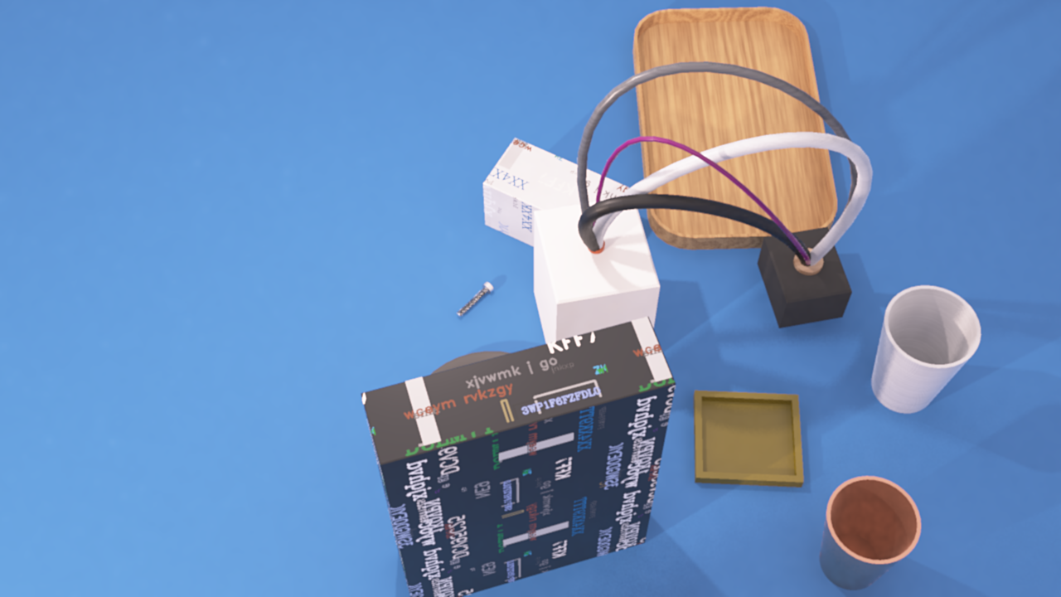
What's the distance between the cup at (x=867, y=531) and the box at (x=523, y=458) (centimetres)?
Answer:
38.0cm.
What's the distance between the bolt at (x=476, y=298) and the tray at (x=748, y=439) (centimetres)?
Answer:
29.3cm.
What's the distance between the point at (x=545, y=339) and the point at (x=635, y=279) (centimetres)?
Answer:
15.6cm.
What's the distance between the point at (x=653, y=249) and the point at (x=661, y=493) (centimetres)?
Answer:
26.3cm.
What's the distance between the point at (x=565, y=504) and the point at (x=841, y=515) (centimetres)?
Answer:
26.1cm.
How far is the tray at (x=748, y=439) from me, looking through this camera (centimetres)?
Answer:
124.0cm.
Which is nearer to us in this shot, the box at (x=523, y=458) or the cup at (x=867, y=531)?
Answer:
The box.
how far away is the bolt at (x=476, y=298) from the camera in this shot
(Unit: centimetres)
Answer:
131.3cm.
